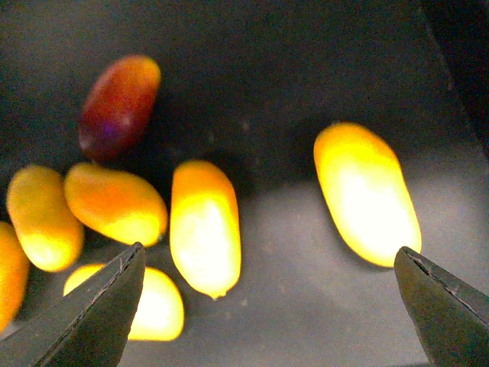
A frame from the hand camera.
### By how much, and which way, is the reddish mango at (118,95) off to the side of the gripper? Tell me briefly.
Something like 0.133 m to the left.

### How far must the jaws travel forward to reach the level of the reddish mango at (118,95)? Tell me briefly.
It's 0.228 m.

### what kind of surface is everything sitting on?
it's a dark, flat surface.

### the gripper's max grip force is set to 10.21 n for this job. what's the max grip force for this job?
10.21 n

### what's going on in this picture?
several yellow, orange and dark red oval objects that look like fruit are spread on a dark surface, with gripper fingers at the bottom corners.

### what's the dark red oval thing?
looks like a mango

